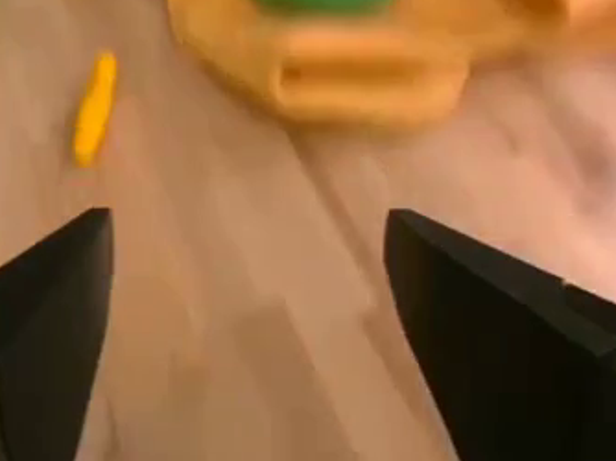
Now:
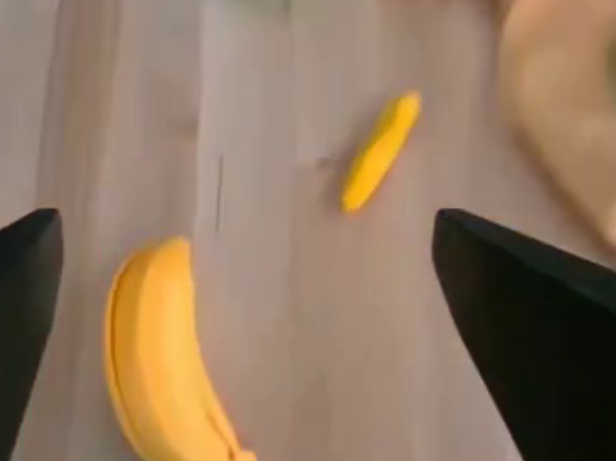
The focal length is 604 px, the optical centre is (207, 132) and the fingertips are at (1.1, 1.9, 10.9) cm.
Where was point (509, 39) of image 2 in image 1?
out of view
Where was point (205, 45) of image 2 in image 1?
out of view
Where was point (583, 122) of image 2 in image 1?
[236, 35]
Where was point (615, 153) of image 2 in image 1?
[263, 49]
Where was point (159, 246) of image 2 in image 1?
out of view
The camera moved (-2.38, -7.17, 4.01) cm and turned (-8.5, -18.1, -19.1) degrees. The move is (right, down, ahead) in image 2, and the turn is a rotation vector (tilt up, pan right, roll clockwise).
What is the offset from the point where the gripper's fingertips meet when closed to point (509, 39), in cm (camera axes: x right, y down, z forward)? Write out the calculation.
Same point in image 1: out of view, so can't triangulate
Estimated depth ≈ 29.9 cm
Right of the camera ≈ 15.1 cm
Down from the camera ≈ -4.6 cm
Offset = (right, down, depth) - fingertips = (15.1, -4.6, 29.9) - (1.1, 1.9, 10.9) = (14.0, -6.5, 19.0) cm
Would closing now pinch that exact spot? no
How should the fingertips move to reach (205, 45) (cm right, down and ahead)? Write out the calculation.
Same point in image 1: out of view, so can't triangulate
Estimated depth ≈ 30.9 cm
Right of the camera = (x - centre x) * depth / focal length = (205 - 207) * 30.9 / 604 = -0.1 cm
Down from the camera = (y - centre y) * depth / focal length = (45 - 132) * 30.9 / 604 = -4.5 cm
Offset = (right, down, depth) - fingertips = (-0.1, -4.5, 30.9) - (1.1, 1.9, 10.9) = (-1.2, -6.4, 20.0) cm
Would closing now pinch that exact spot? no
